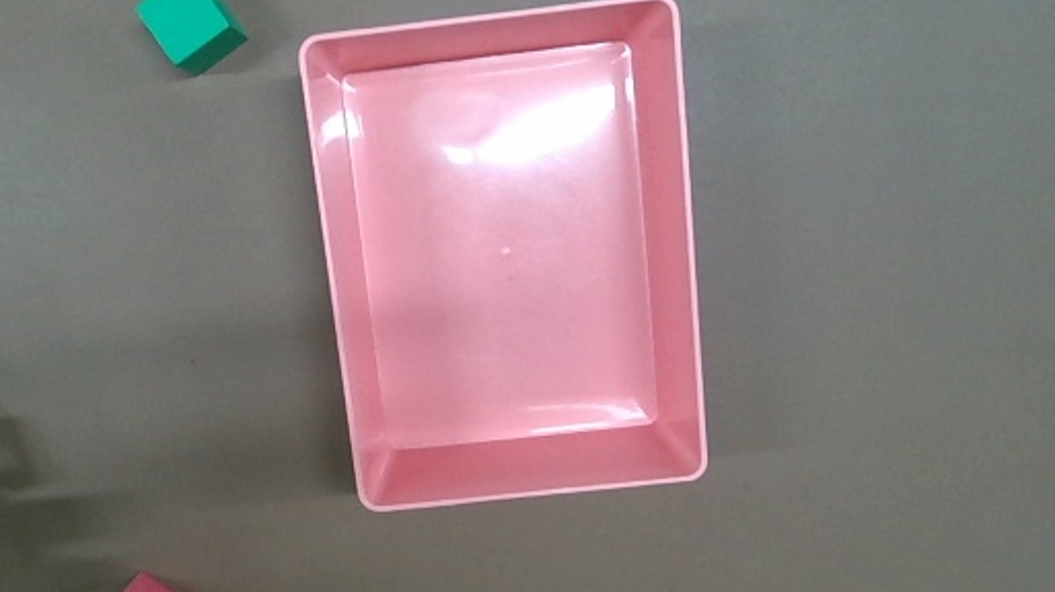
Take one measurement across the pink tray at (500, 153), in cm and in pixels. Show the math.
Real span ≈ 32.4 cm
Edges: (487, 16), (536, 493)
Span in the image = √((536 - 487)² + (493 - 16)²) = 480 px
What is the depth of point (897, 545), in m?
0.653
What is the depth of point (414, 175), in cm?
61.5
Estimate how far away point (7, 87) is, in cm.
61.1
